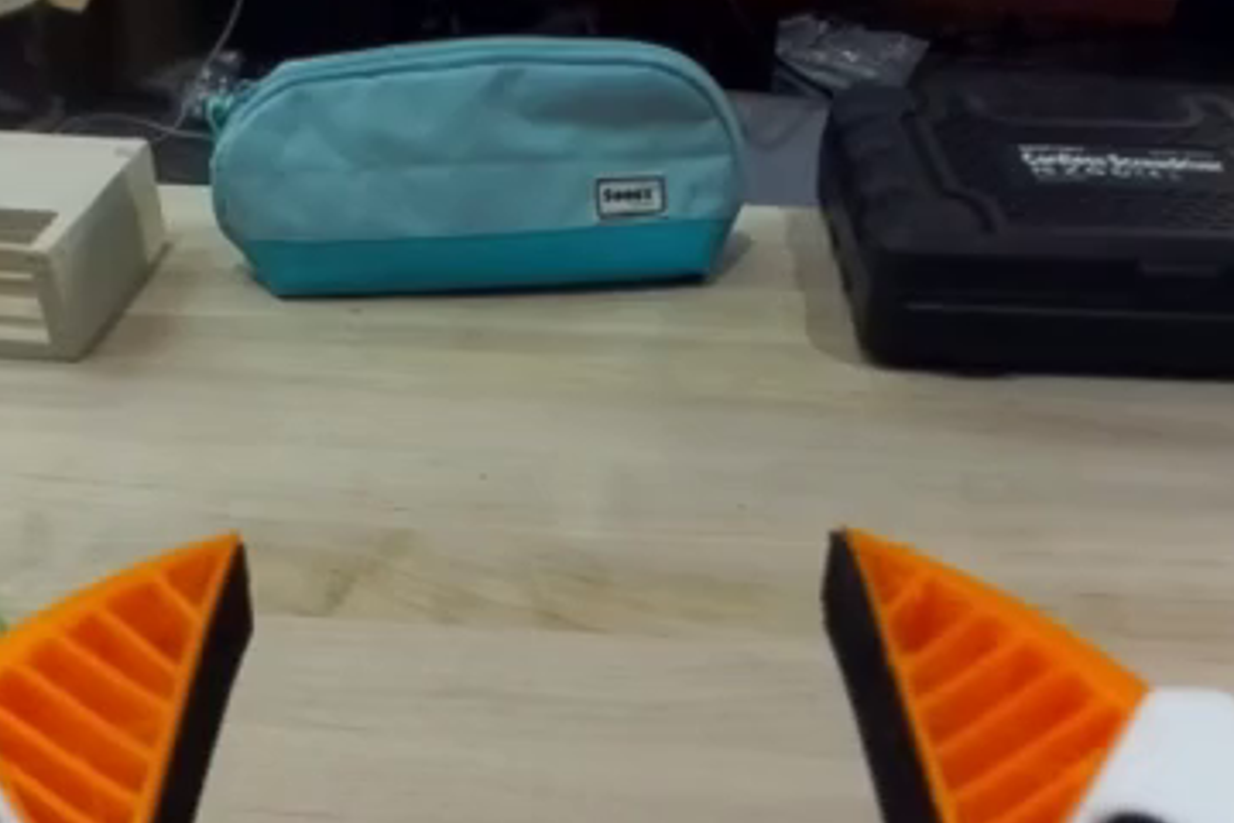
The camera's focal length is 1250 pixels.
> Edge to edge, how wide is the teal pouch, in cm? No need to be exact. Just the number.
11
> What is the longest measurement of the teal pouch, in cm? No need to be exact. Just the number.
24
> Depth reading at the black case, in cm? No need to be exact. Just the number.
49
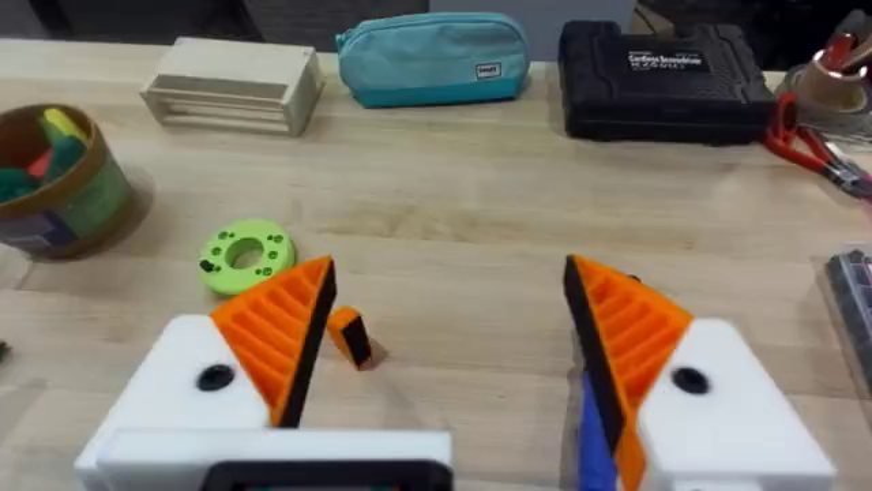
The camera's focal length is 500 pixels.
> What is the longest measurement of the black case, in cm? No need to be exact. Just the number.
23
> Depth reading at the teal pouch, in cm? No need to be exact. Just the number.
60
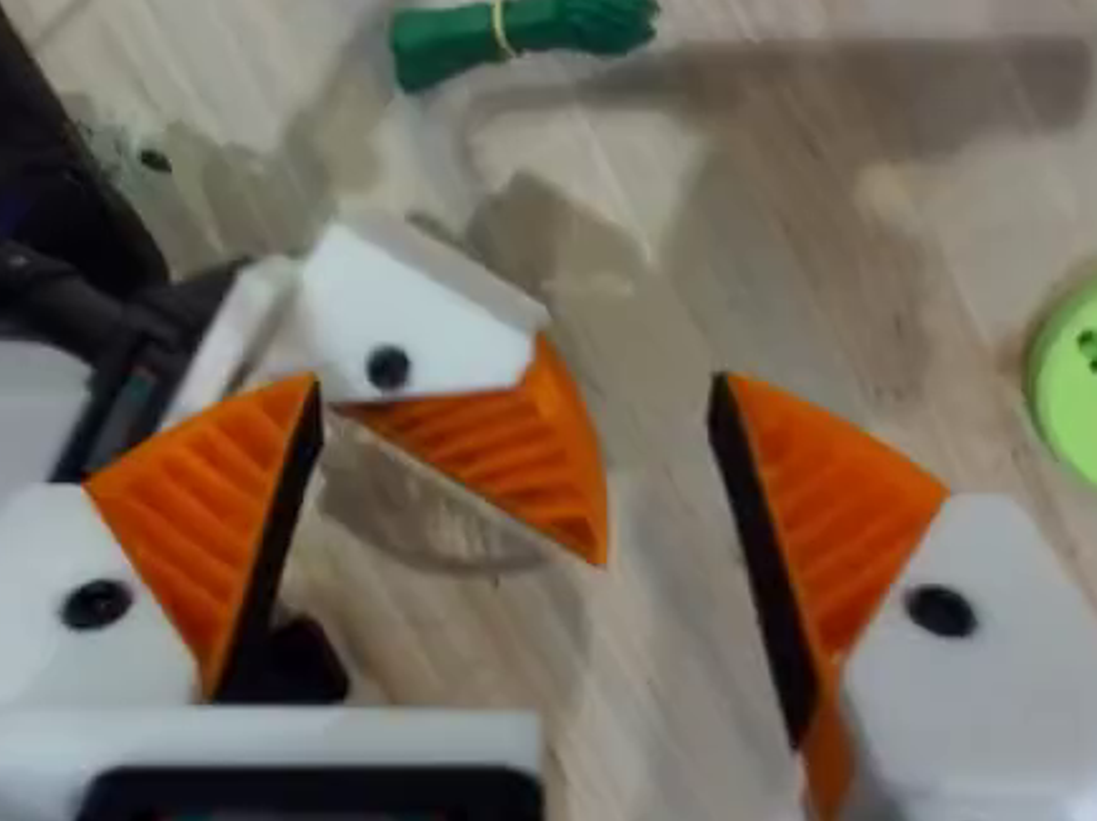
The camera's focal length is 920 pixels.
> Depth reading at the orange wedge, in cm? No need to be exact. Just the number.
21
